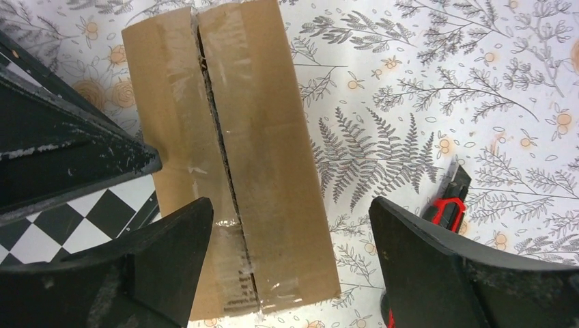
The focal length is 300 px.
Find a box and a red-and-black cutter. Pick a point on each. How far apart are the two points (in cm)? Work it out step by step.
Box: pixel (209, 57), depth ≈ 16.6 cm
Red-and-black cutter: pixel (445, 212), depth ≈ 27.4 cm
Difference across the image ≈ 21.6 cm
Depth difference = 27.4 − 16.6 = 10.8 cm
Straight-line distance = √(difference across the image² + depth difference²) = √(21.6² + 10.8²) = 24.1 cm
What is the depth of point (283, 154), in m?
0.169
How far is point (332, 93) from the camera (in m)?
0.288
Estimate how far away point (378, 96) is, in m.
0.287
